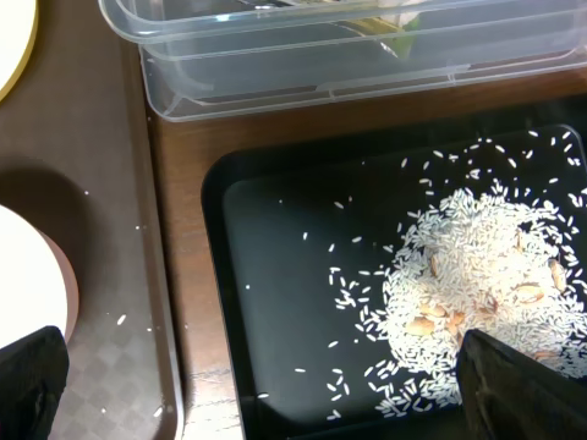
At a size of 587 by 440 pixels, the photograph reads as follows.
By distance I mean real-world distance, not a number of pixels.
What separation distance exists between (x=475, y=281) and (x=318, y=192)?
0.381 ft

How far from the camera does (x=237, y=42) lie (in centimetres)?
17.6

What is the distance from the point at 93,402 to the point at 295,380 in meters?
0.125

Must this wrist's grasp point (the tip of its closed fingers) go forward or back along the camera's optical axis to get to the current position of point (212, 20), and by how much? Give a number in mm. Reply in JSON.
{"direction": "forward", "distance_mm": 64}

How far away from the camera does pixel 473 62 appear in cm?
27.3

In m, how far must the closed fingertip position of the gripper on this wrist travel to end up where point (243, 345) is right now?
0.159

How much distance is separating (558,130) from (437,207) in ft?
0.334

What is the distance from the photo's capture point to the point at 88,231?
0.240 meters

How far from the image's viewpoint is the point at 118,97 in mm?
249

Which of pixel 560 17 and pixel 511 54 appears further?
pixel 511 54

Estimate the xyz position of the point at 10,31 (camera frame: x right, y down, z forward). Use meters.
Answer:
(-0.184, -0.123, 0.240)

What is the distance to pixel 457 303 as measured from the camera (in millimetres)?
264

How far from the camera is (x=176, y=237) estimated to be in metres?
0.248

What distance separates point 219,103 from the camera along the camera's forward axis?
257 millimetres

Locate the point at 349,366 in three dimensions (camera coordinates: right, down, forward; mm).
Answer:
(34, 92, 253)

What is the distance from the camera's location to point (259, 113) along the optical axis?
0.261m

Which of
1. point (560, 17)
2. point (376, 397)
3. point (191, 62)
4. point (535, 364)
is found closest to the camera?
point (535, 364)

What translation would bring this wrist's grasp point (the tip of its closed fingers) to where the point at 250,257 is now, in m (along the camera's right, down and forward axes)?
(-0.019, -0.011, 0.157)

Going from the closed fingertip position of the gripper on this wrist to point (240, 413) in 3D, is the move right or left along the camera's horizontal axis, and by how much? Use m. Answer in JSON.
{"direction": "left", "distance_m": 0.022}

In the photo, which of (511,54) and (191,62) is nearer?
(191,62)

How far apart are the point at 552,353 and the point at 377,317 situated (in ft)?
0.382

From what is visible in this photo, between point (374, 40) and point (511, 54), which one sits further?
point (511, 54)

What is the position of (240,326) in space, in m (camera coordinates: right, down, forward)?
(-0.034, 0.067, 0.246)

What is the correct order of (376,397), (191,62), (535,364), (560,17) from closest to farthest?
(535,364)
(191,62)
(560,17)
(376,397)

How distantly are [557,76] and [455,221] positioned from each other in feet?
0.422

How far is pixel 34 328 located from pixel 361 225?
0.214m

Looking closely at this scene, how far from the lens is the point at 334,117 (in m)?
0.267
